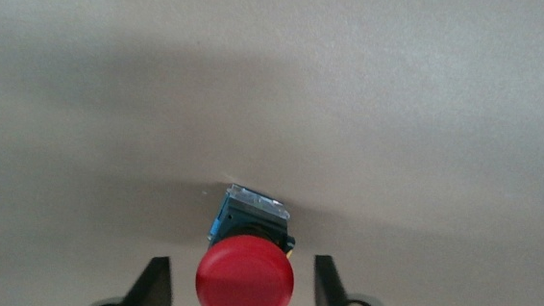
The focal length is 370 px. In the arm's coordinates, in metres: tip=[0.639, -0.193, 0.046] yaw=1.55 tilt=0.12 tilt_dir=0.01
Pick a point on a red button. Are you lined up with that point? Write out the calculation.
Red button: at (244, 281)
Where the gripper would land: (242, 274)
Gap right in the image ≈ 0.001 m
Gap up in the image ≈ 0.002 m
Image right, in the arm's axes = (cos(yaw), sin(yaw)) = (cos(1.55), sin(1.55)) = (0.021, 1.000)
Image up, in the arm's axes = (-sin(yaw), cos(yaw)) = (-1.000, 0.021)
Move = gap right × image right + gap up × image up = 0.001 × (0.021, 1.000) + 0.002 × (-1.000, 0.021) = (-0.002, 0.001) m
New position = tip + move = (0.639, -0.193) + (-0.002, 0.001) = (0.637, -0.192) m
Length of the move = √((-0.002)² + 0.001²) = 0.002 m
Lined up (within 0.02 m)? 0.002 < 0.02, so yes
